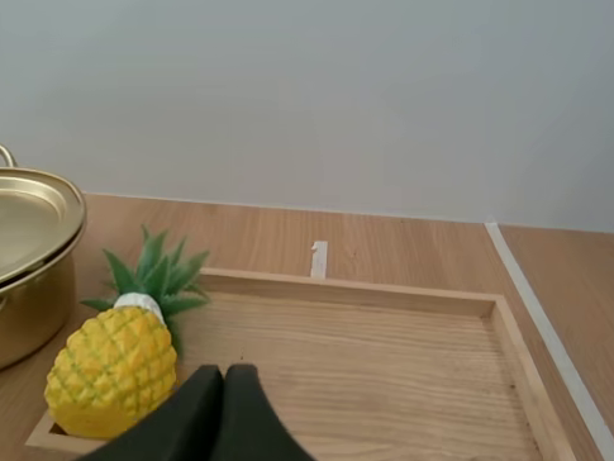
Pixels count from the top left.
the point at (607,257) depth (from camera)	44.6 cm.
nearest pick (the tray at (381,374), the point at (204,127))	The tray at (381,374).
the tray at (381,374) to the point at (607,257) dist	27.3 cm.
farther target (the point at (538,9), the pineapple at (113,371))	The point at (538,9).
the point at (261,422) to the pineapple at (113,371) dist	15.4 cm.
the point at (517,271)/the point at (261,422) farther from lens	The point at (517,271).
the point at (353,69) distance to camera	42.9 cm.
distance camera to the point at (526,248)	45.1 cm.
